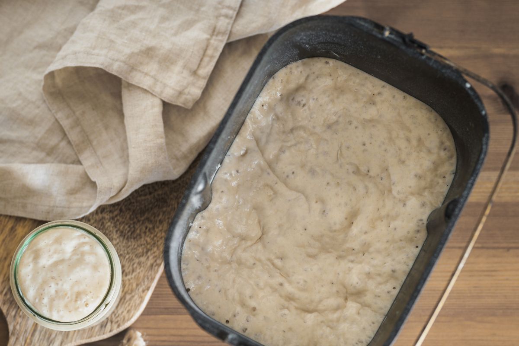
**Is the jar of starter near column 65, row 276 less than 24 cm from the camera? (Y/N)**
N

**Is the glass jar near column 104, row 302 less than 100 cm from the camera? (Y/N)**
Y

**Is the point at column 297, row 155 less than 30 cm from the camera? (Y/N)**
N

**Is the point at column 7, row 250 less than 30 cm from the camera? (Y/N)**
N

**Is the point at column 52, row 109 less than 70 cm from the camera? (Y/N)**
Y

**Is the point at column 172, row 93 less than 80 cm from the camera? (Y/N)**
Y

